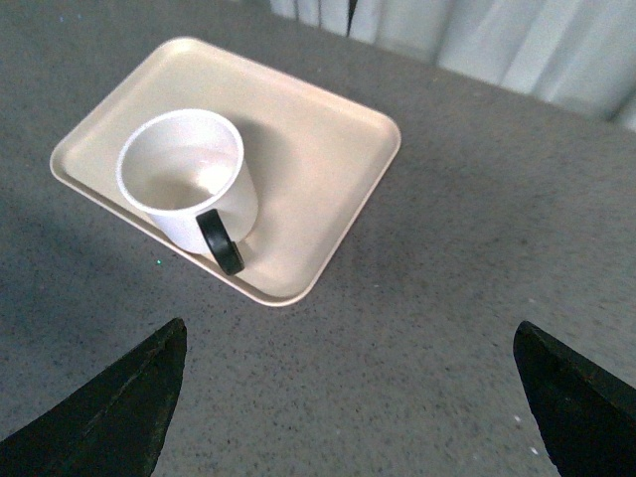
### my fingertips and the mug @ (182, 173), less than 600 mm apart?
Yes.

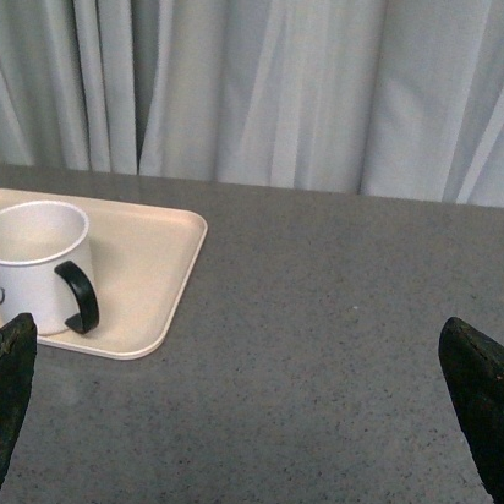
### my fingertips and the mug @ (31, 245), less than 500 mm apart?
Yes.

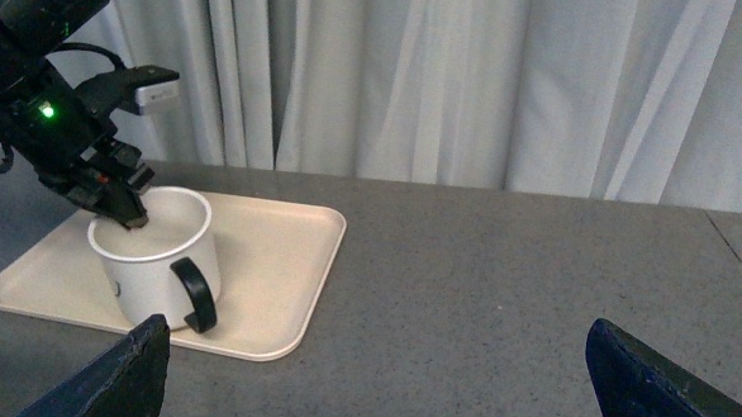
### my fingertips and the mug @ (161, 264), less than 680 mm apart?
Yes.

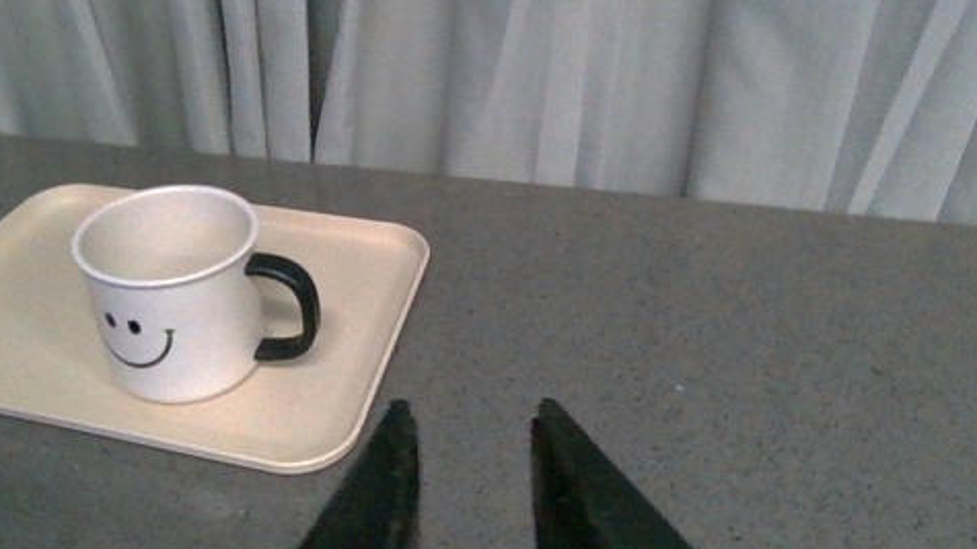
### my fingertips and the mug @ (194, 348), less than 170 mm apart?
No.

